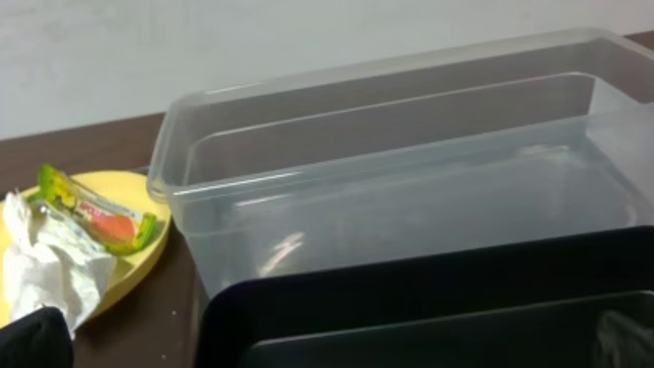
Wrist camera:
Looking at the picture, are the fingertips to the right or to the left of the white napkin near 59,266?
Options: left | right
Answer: right
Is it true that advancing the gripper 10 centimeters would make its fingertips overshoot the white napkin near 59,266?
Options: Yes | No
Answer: No
